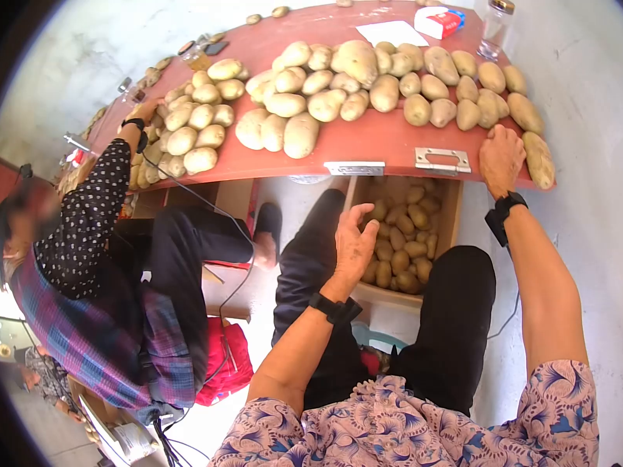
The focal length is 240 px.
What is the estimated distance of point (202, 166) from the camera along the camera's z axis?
0.46 m

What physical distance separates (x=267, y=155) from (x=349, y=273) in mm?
275

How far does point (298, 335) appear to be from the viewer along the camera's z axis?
312mm

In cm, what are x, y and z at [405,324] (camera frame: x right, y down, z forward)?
(29.7, 29.7, 69.4)

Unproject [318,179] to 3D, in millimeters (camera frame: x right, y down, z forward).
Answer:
(22, -191, 835)

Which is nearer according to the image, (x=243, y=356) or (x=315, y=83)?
(x=315, y=83)

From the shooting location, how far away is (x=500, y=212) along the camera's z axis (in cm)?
28.1

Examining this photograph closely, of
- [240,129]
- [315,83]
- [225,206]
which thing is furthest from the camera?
[225,206]

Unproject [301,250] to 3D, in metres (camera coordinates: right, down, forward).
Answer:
(-0.022, 0.036, 0.503)

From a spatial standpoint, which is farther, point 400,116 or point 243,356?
point 243,356

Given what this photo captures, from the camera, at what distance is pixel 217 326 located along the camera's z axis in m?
0.54

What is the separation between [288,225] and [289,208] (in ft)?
0.20

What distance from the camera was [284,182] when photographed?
0.89 m

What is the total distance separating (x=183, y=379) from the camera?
37.6 centimetres

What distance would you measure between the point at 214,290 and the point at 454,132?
3.146ft

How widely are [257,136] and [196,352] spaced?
457mm

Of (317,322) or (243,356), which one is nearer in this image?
(317,322)

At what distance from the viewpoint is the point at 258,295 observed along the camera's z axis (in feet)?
2.71

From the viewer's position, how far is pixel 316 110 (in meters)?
0.39

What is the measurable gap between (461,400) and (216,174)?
667mm

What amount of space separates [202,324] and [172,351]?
0.389ft

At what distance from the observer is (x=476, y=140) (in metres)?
0.35

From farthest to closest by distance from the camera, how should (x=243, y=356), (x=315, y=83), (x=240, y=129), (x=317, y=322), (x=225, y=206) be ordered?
(x=225, y=206), (x=243, y=356), (x=240, y=129), (x=315, y=83), (x=317, y=322)
